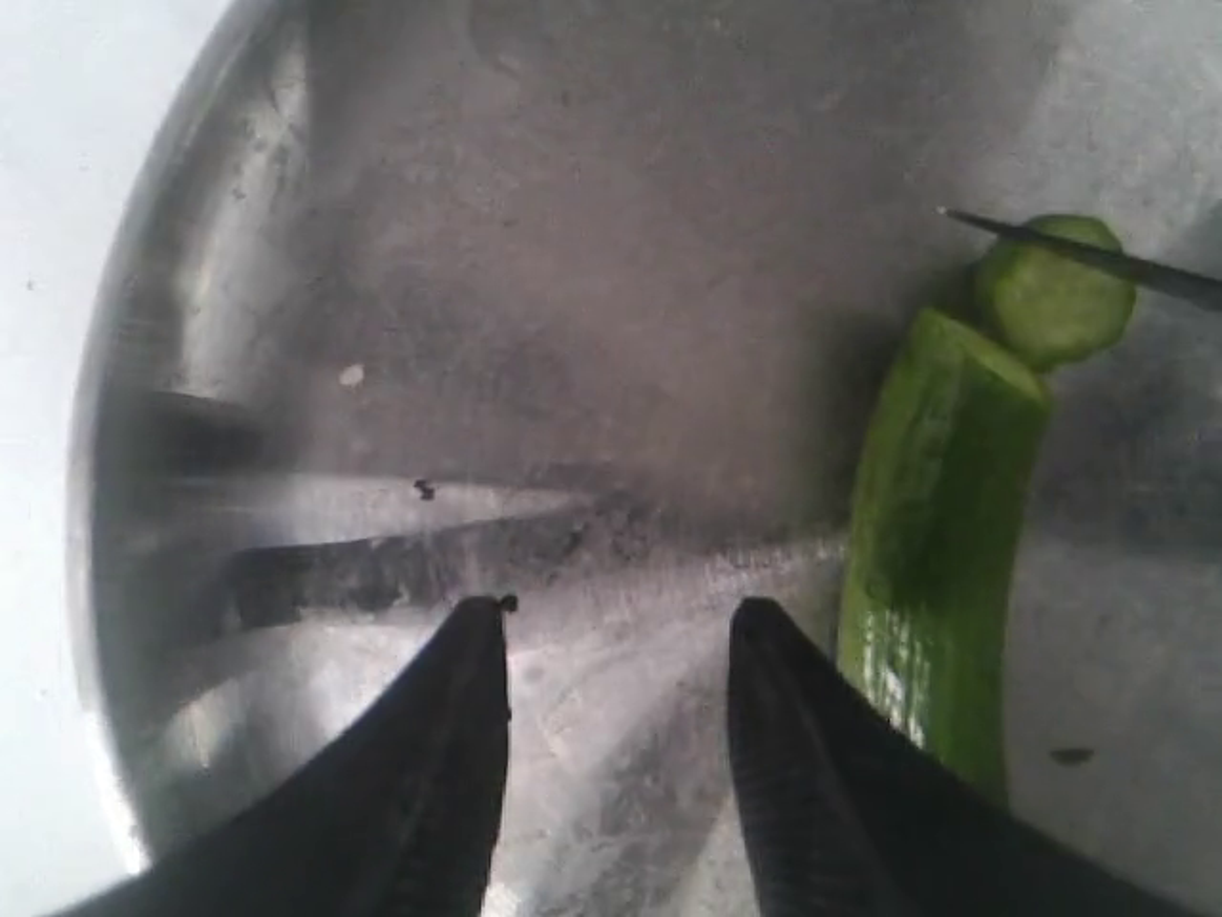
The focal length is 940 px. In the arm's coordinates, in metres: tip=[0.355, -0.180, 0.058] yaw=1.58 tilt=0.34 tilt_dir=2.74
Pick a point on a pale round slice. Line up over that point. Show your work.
Pale round slice: pixel (1053, 298)
Spot straight below the gripper: (587, 595)
Gap right in the picture ≈ 0.067 m
Gap up in the picture ≈ 0.048 m
Picture right, in the arm's axes = (cos(yaw), sin(yaw)) = (cos(1.58), sin(1.58)) = (-0.009, 1.000)
Picture up, in the arm's axes = (-sin(yaw), cos(yaw)) = (-1.000, -0.009)
Move = gap right × picture right + gap up × picture up = 0.067 × (-0.009, 1.000) + 0.048 × (-1.000, -0.009) = (-0.049, 0.067) m
Goal = tip + move = (0.355, -0.180) + (-0.049, 0.067) = (0.306, -0.113) m
Distance to move = √((-0.049)² + 0.067²) = 0.083 m
Lined up already (within 0.02 m)? 0.083 ≥ 0.02, so no
